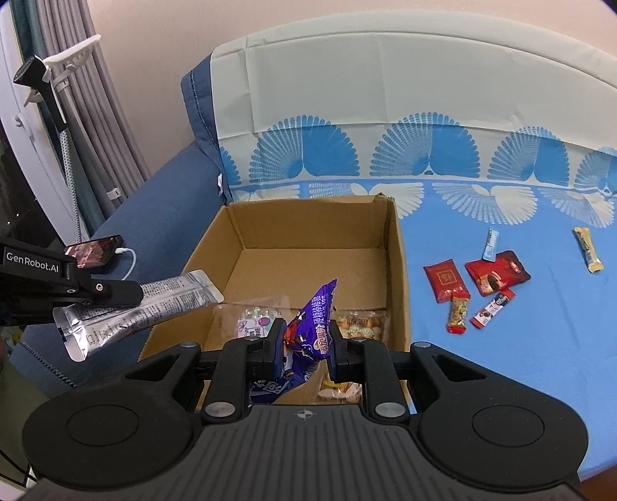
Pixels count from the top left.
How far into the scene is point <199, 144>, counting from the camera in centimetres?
66.3
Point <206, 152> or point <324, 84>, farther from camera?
point <206, 152>
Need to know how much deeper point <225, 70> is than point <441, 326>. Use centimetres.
18.3
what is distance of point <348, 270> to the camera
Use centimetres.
45.8
